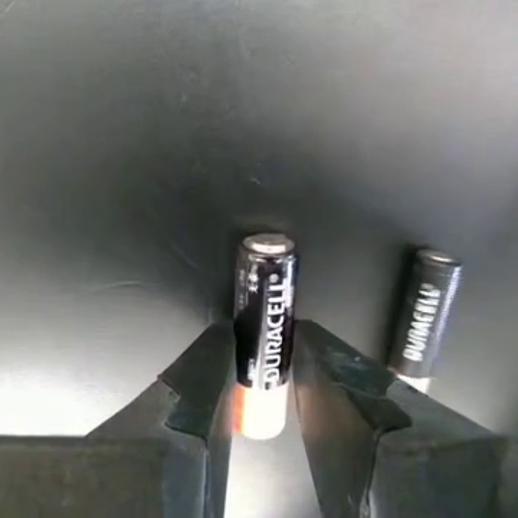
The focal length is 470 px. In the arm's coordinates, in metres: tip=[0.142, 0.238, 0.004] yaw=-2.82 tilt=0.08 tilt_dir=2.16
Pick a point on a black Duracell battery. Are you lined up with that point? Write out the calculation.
Black Duracell battery: pixel (264, 330)
Going straight down, the gripper lands at: (260, 340)
Offset right in the picture ≈ 0.000 m
Offset up in the picture ≈ 0.007 m
Picture right, in the arm's axes = (cos(yaw), sin(yaw)) = (cos(-2.82), sin(-2.82)) = (-0.949, -0.316)
Picture up, in the arm's axes = (-sin(yaw), cos(yaw)) = (0.316, -0.949)
Move = offset right * picture right + offset up * picture up = 0.000 * (-0.949, -0.316) + 0.007 * (0.316, -0.949) = (0.002, -0.007) m
Goal = tip + move = (0.142, 0.238) + (0.002, -0.007) = (0.144, 0.231) m
Distance to move = sqrt(0.002^2 + (-0.007)^2) = 0.007 m
Lined up (within 0.02 m)? 0.007 < 0.02, so yes
